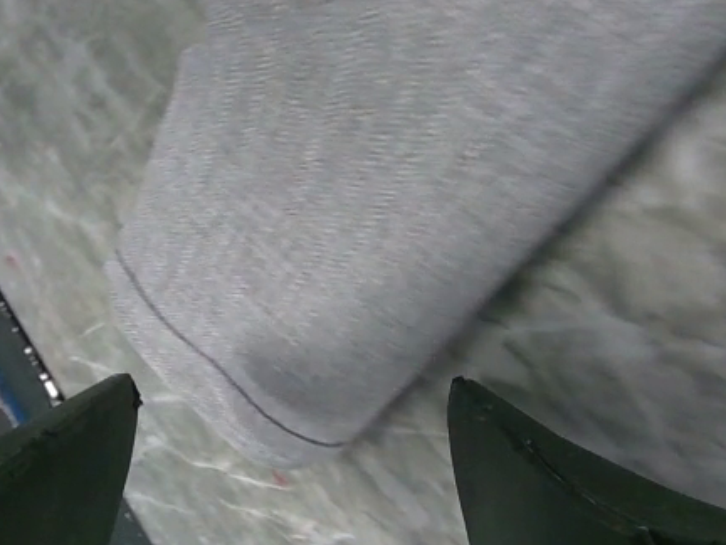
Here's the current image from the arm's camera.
### How far off is point column 278, row 288 from whoever took this picture? Use cm. Digits only.
15.2

### How far off is point column 535, row 138 from whoever took this picture? Use cm. Digits only.
10.7

### How far off is point column 691, row 530 from whoever took this picture? Use cm. Digits only.
6.8

### How far off is point column 575, row 350 from whoever took this picture? Use cm. Digits only.
13.7

### How far off is point column 703, row 281 from whoever took this picture? Use cm. Digits only.
11.8

